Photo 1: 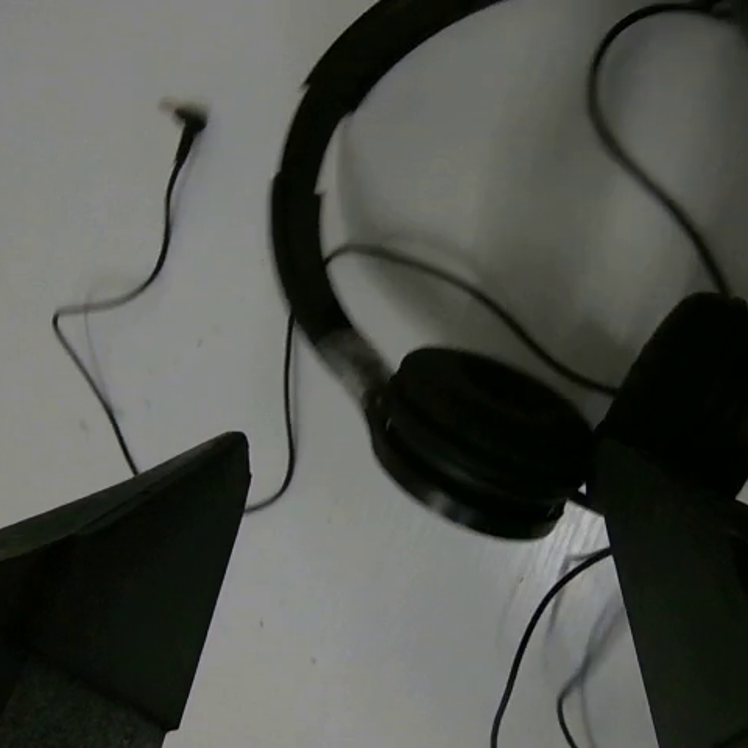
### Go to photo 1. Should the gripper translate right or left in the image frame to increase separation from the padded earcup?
left

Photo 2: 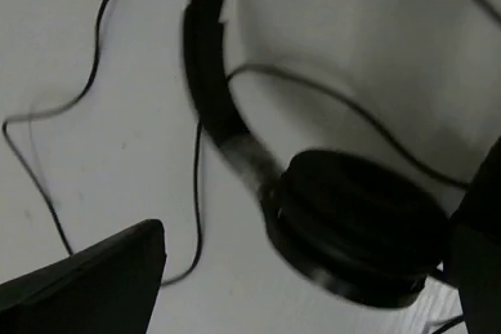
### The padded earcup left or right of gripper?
right

